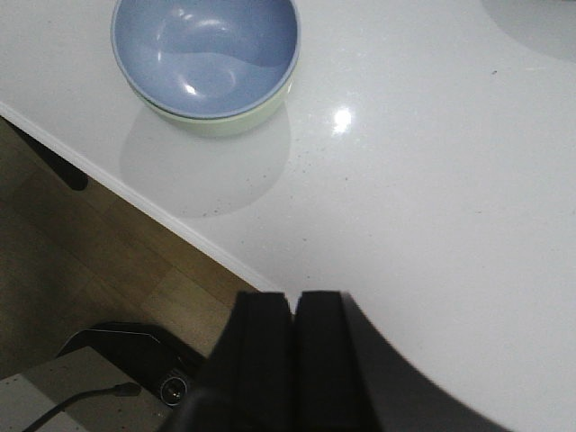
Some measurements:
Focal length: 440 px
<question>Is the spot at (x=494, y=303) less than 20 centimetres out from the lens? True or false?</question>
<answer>false</answer>
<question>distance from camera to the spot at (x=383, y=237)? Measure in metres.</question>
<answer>0.338 metres</answer>
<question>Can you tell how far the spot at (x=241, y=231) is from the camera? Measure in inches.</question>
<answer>13.4 inches</answer>
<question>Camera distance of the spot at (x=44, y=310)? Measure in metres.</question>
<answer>1.202 metres</answer>
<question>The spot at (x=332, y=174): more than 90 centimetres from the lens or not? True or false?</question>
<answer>false</answer>
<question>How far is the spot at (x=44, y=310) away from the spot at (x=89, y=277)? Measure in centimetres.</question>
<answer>13.9 centimetres</answer>
